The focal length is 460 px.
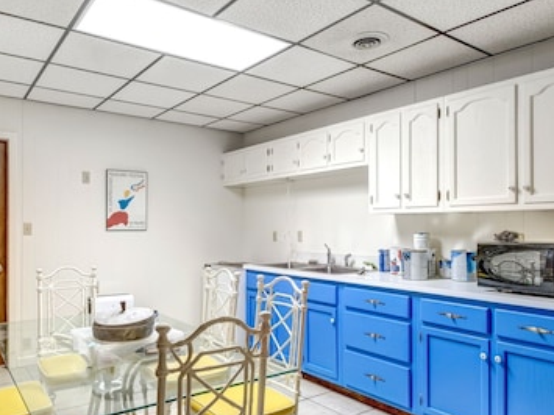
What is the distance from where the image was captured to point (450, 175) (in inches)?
124

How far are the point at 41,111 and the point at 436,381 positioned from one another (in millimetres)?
3902

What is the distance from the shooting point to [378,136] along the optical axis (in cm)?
360

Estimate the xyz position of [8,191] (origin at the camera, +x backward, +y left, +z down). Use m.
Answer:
(-3.93, 2.38, -0.14)

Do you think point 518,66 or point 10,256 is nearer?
point 518,66

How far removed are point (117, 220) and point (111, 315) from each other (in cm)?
233

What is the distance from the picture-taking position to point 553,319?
2466 millimetres

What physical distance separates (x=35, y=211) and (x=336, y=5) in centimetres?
312

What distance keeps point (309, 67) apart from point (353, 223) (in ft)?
4.82

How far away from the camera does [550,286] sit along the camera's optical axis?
2537 millimetres

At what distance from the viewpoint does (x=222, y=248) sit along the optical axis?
534 centimetres

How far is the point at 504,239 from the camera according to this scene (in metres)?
3.14

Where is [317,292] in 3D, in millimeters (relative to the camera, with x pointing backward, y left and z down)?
(-3704, -311, 688)

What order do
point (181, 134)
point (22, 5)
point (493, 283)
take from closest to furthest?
point (22, 5) → point (493, 283) → point (181, 134)

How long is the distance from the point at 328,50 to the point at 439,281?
5.60 feet

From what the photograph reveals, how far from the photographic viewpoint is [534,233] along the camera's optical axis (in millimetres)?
3097

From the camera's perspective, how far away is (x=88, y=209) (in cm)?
435

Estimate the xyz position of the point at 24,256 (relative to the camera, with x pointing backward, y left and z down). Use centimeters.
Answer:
(-395, 227, 44)

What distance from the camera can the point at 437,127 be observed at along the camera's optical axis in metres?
3.23

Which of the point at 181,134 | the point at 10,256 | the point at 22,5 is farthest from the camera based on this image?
the point at 181,134

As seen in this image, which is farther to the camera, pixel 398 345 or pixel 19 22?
pixel 398 345

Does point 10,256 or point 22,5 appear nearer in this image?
point 22,5

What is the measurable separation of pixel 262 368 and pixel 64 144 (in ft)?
11.6
